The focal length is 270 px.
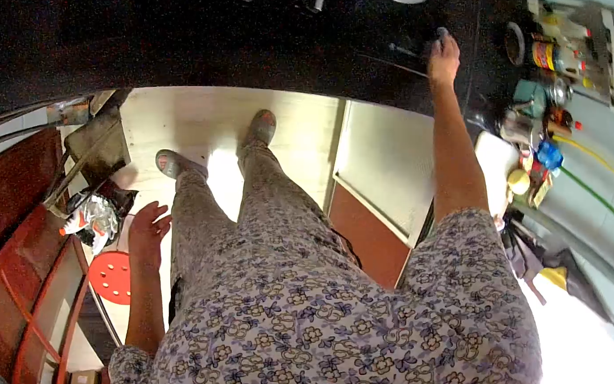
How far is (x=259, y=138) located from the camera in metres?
1.153

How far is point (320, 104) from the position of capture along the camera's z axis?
137.6cm

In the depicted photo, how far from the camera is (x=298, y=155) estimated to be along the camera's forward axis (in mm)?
1438

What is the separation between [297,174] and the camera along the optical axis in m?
1.495

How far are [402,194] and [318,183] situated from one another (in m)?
0.585

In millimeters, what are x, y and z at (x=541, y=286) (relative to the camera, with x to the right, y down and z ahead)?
(885, 324, 686)

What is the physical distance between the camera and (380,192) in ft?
3.532

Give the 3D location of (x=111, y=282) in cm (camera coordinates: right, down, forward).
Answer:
(-85.5, 37.7, 91.7)

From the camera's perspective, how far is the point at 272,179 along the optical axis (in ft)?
2.222

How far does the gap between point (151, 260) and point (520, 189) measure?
3.378 feet

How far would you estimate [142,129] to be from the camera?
1010 mm

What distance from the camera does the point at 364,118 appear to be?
1139 mm

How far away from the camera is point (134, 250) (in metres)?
0.363

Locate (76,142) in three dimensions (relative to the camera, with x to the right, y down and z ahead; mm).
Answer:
(-997, -243, 854)
